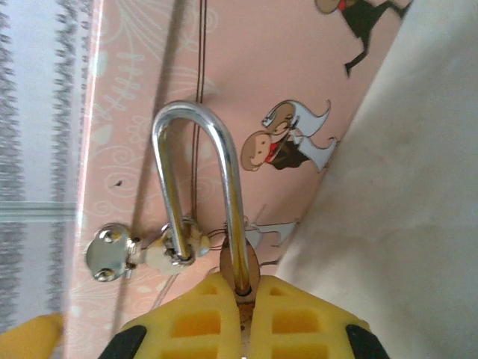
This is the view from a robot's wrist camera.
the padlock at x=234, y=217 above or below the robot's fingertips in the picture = above
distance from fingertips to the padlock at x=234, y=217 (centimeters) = 3.1
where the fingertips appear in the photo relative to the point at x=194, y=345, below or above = above
